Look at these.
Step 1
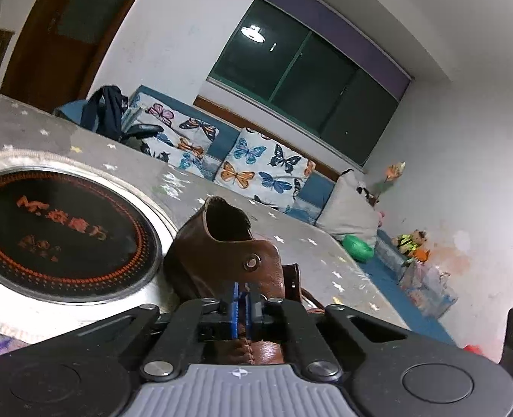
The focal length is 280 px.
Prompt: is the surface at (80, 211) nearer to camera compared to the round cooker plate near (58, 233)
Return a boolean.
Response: false

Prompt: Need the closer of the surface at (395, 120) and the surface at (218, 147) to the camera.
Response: the surface at (218, 147)

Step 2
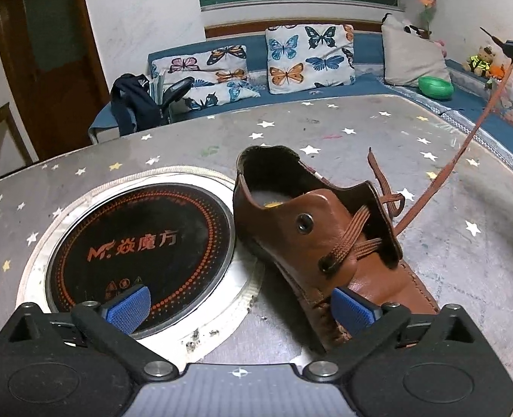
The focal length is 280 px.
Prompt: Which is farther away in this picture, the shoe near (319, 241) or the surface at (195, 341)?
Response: the surface at (195, 341)

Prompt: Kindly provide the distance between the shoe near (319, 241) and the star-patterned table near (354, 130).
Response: 0.35 m

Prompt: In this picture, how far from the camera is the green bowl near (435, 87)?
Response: 1.42 m

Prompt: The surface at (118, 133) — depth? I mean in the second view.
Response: 1.15 m

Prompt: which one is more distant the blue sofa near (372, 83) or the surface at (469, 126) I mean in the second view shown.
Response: the blue sofa near (372, 83)

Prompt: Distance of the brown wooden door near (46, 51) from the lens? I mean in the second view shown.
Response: 1.55 m

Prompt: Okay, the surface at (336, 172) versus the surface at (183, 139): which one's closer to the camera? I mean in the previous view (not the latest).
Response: the surface at (183, 139)

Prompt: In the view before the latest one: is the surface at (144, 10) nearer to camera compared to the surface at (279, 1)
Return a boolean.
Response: true

